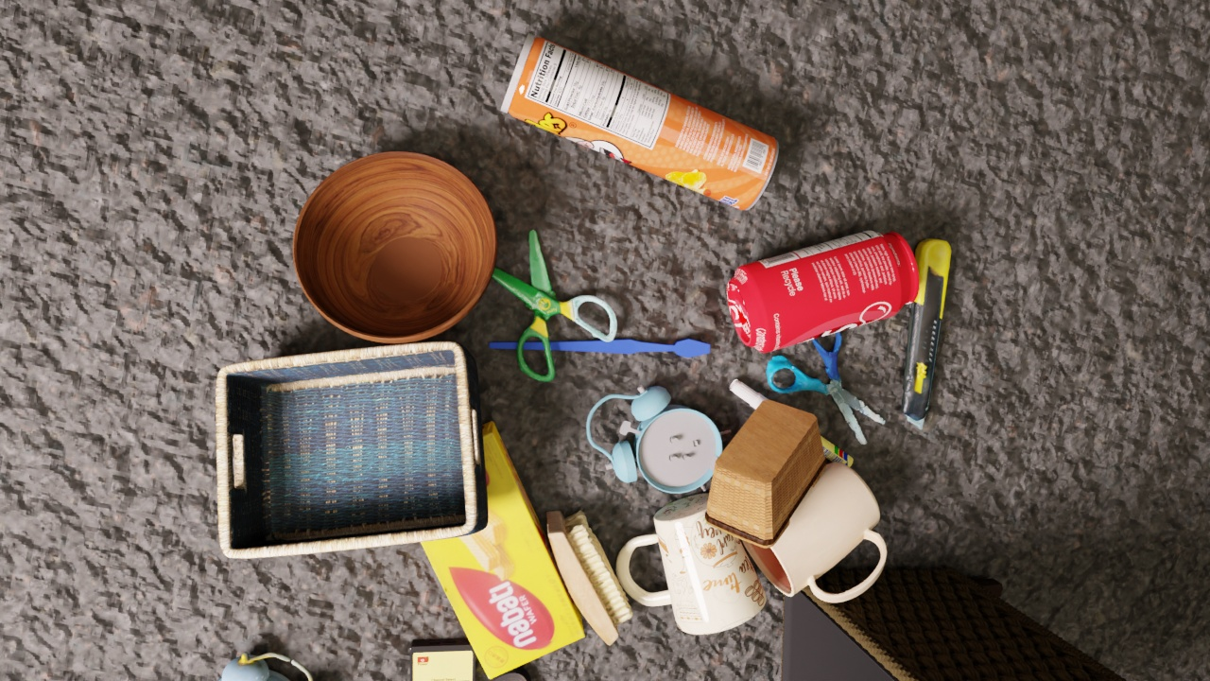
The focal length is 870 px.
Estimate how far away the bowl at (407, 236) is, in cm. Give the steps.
Edge pixels: (293, 246), (496, 246)
True size parallel to the image plane ≈ 15.6 cm
Apparent size = 496 - 293 = 203 px
Depth = focal length · true size / apparent size = 870 · 15.6 / 203 = 66.9 cm
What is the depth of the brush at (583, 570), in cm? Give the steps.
Edge pixels: (549, 511), (614, 643)
True size parallel to the image plane ≈ 12.6 cm
Apparent size = √((614 - 549)² + (643 - 511)²) = 147 px
Depth = focal length · true size / apparent size = 870 · 12.6 / 147 = 74.6 cm
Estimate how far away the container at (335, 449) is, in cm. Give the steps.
Edge pixels: (216, 451), (482, 451)
True size parallel to the image plane ≈ 20.2 cm
Apparent size = 482 - 216 = 266 px
Depth = focal length · true size / apparent size = 870 · 20.2 / 266 = 66.1 cm
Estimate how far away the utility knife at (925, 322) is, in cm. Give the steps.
Edge pixels: (934, 239), (916, 426)
True size parallel to the image plane ≈ 16.7 cm
Apparent size = √((934 - 916)² + (426 - 239)²) = 188 px
Depth = focal length · true size / apparent size = 870 · 16.7 / 188 = 77.3 cm
